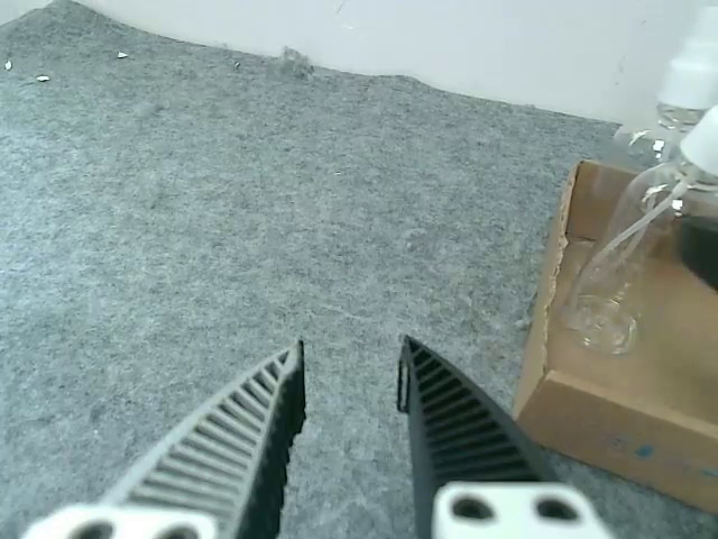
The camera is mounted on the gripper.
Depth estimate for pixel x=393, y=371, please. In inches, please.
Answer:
Pixel x=393, y=371 has a depth from the camera of 9.6 inches.
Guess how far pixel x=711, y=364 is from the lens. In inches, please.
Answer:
From the lens, pixel x=711, y=364 is about 10.1 inches away.
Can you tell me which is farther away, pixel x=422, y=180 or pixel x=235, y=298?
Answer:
Seen from the camera, of pixel x=422, y=180 and pixel x=235, y=298 the further one is pixel x=422, y=180.
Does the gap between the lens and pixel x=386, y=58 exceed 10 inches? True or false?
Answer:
true
